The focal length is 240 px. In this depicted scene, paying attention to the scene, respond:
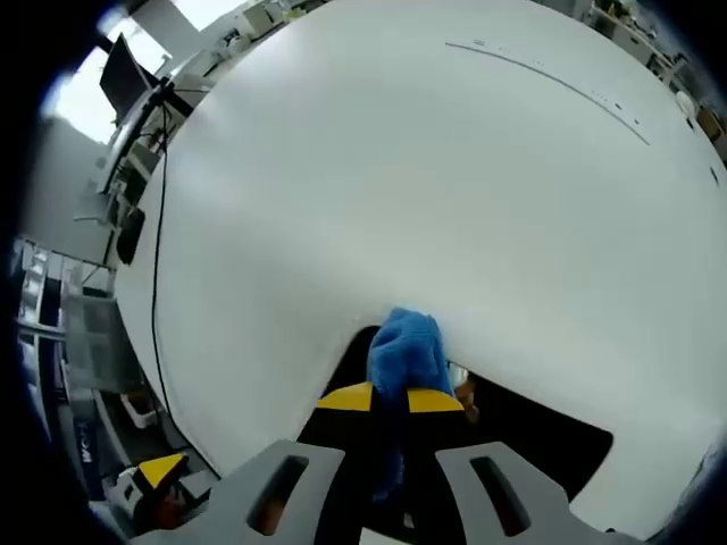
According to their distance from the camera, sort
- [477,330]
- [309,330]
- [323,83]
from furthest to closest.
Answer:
[323,83] → [309,330] → [477,330]

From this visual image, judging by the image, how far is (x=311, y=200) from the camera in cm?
17.2

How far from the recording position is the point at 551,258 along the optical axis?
0.130 meters

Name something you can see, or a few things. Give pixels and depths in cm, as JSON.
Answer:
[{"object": "blue cloth", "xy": [406, 346], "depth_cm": 10.2}]

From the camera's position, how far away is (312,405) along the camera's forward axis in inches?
5.73

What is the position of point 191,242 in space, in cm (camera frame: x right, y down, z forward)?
(-20.4, -3.8, 20.1)

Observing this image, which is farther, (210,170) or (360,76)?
(210,170)

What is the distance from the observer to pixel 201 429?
6.46 inches

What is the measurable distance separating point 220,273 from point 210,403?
129mm

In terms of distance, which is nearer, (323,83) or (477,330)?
(477,330)

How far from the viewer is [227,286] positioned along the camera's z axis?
0.178 meters

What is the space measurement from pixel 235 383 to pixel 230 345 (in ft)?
0.107

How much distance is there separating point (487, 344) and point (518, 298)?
0.115 ft

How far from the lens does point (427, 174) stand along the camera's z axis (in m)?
0.157

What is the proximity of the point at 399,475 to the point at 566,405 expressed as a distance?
0.403 feet

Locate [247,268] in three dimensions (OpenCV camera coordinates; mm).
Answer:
(-108, -7, 175)

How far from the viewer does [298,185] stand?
0.585ft

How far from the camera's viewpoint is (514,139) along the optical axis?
14.9 cm
